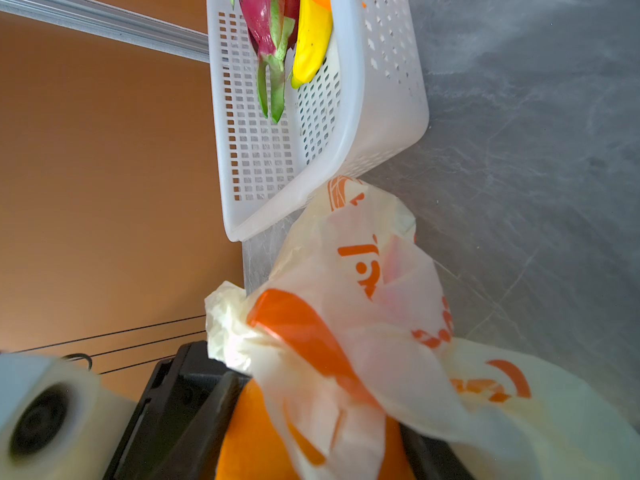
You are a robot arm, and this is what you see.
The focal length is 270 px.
viewer distance to the surface at column 188, row 111: 63.5 centimetres
the surface at column 220, row 258 camera distance: 66.7 centimetres
the surface at column 287, row 166 range from camera: 34.8 centimetres
depth to the surface at column 413, row 31: 19.4 centimetres
estimated depth of the surface at column 154, row 276: 59.7 centimetres
proximity winner the surface at column 384, row 117 vs the surface at column 122, row 158: The surface at column 384, row 117
3D dist the surface at column 188, row 111 to the surface at column 220, row 258: 34.2 centimetres
